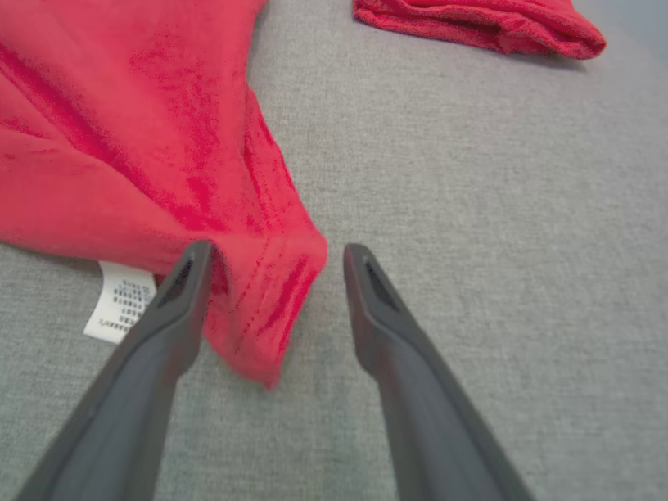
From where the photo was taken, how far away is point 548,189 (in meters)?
0.181

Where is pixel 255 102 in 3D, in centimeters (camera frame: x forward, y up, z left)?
(18.1, 6.9, 3.7)

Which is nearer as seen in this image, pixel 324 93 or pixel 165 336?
pixel 165 336

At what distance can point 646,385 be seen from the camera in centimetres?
13.7

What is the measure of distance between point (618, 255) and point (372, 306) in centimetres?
12.7

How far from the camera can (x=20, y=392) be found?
0.363 ft

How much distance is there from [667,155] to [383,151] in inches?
5.59

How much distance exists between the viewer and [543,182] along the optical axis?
0.183 metres

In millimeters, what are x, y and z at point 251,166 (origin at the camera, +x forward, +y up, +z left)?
(161, 35, 34)

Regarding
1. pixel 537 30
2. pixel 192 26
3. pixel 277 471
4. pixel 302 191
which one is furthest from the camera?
pixel 537 30

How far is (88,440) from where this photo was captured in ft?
0.189

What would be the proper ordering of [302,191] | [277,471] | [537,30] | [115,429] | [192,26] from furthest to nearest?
[537,30], [192,26], [302,191], [277,471], [115,429]

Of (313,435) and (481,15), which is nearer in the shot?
(313,435)

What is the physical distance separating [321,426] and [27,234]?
0.123 m

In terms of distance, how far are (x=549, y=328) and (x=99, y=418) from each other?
13.7cm

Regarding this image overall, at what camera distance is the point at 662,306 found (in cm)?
15.5

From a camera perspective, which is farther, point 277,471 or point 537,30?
point 537,30

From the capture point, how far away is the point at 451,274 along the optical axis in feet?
0.494

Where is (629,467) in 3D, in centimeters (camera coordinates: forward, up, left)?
(12.1, -6.1, -8.2)

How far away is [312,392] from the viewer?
0.398ft

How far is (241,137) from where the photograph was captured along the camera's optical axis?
16.1 cm

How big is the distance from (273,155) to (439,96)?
0.101 m

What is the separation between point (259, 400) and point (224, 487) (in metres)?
0.024
